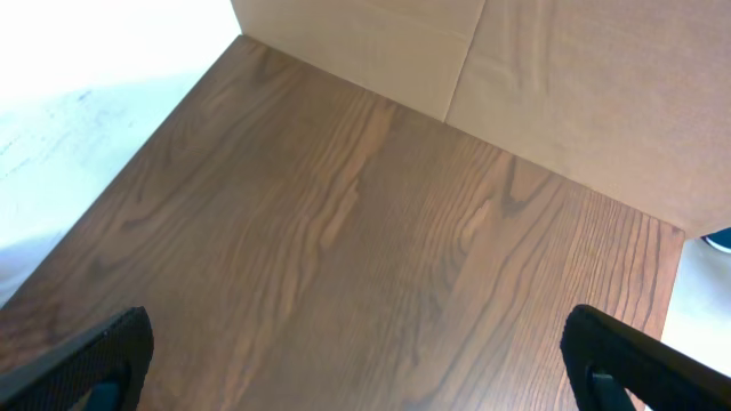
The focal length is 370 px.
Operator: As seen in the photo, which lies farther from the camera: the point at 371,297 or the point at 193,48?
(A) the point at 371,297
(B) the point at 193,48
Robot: (B) the point at 193,48
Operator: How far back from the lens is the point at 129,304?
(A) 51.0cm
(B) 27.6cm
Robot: (A) 51.0cm
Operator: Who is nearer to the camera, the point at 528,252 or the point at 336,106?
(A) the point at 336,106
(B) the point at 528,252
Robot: (B) the point at 528,252
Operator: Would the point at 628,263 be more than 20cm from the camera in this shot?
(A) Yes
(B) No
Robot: (A) Yes
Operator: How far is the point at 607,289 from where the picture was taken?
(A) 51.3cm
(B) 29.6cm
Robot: (A) 51.3cm
